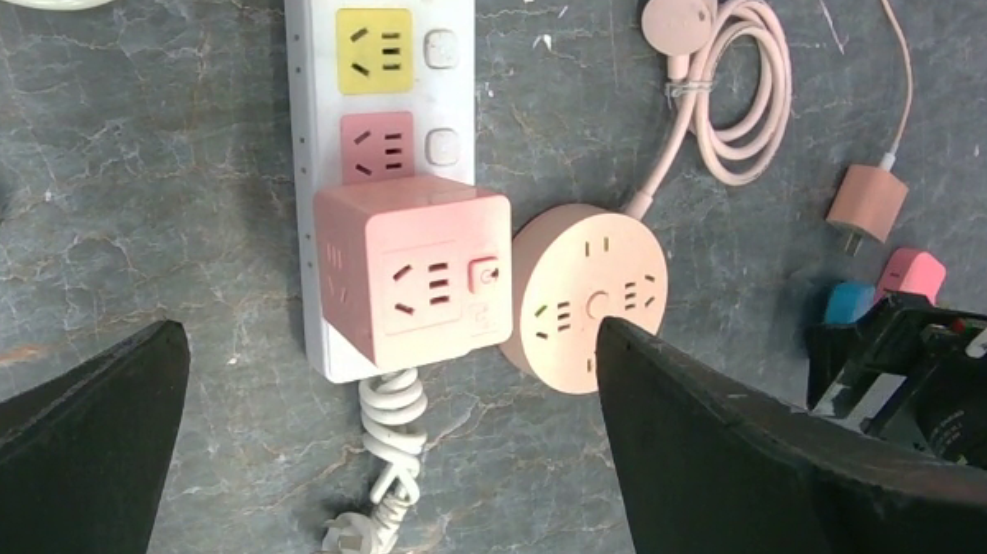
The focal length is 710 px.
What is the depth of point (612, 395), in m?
0.137
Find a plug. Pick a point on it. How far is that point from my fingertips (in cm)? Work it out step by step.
Where the fingertips would meet: at (388, 336), depth ≈ 14.9 cm
Plug: at (867, 203), depth ≈ 47.6 cm
Ahead = object depth - fingertip depth = 47.6 - 14.9 = 32.7 cm
Right of the fingertips ≈ 31.9 cm
Down from the fingertips ≈ -4.9 cm
Total distance = √(ahead² + right² + down²) = √(32.7² + 31.9² + (-4.9)²) = 45.9 cm
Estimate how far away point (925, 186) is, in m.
0.542
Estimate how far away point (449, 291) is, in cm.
26.3
